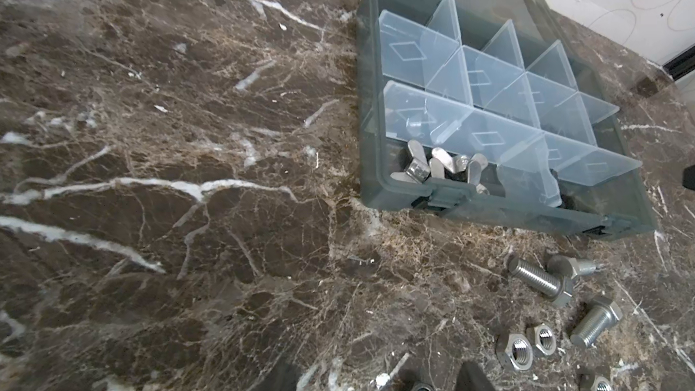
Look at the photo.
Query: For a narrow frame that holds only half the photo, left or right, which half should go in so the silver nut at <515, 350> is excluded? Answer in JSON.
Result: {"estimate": "left"}
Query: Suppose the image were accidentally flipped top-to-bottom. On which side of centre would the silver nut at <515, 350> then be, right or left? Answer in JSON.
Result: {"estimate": "right"}
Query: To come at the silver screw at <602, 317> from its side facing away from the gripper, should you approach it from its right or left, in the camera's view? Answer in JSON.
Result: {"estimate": "right"}
